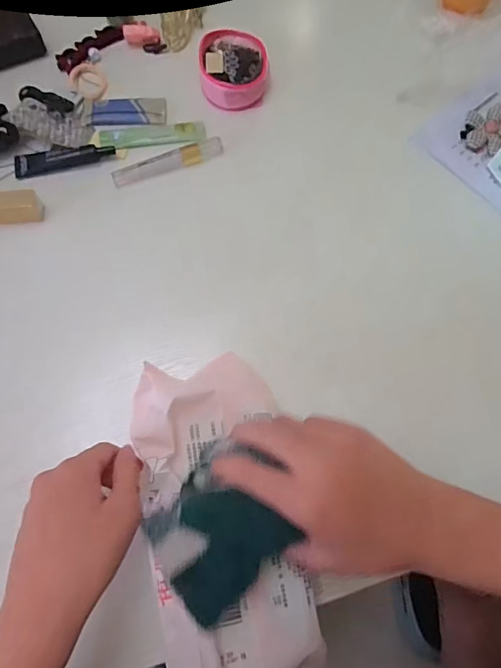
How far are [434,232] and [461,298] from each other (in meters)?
0.08

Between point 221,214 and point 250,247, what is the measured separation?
5.7 cm

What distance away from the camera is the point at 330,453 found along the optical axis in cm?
27.3

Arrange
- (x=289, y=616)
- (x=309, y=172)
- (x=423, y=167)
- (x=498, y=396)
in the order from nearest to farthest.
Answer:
(x=289, y=616) → (x=498, y=396) → (x=423, y=167) → (x=309, y=172)

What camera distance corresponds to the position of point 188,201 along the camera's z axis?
577mm

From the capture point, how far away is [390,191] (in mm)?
539

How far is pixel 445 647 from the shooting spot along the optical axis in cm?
61.3

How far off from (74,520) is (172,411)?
9.8 cm

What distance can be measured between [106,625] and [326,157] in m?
0.55

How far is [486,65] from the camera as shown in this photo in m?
0.49

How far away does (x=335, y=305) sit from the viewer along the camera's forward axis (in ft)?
1.91

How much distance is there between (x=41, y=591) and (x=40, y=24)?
1.966ft

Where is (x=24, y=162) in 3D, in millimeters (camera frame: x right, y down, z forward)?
(-243, -184, 478)

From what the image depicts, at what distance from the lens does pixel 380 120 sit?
541 millimetres

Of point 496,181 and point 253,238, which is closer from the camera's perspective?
point 496,181

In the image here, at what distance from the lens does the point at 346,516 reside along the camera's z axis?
262 mm

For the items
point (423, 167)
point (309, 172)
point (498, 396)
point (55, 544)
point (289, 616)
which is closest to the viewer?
point (55, 544)

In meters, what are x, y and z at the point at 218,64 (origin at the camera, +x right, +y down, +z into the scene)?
(-0.036, -0.301, 0.497)

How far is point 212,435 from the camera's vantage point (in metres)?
0.35

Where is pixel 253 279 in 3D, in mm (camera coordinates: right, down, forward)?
(4, -73, 598)

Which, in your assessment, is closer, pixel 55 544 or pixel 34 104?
pixel 55 544

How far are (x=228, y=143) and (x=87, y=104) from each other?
176 mm

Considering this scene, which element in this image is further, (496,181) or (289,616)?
(496,181)
